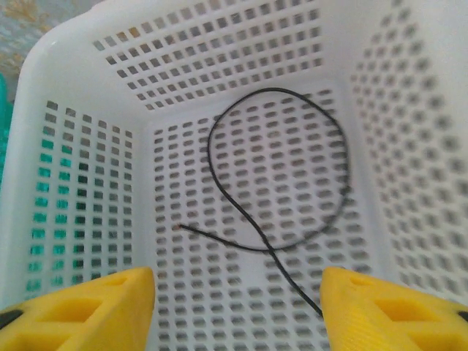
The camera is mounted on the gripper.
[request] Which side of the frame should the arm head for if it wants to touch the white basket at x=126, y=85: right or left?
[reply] Left
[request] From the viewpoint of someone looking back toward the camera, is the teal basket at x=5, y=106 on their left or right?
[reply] Right
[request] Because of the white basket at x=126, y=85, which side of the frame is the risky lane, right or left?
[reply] Left
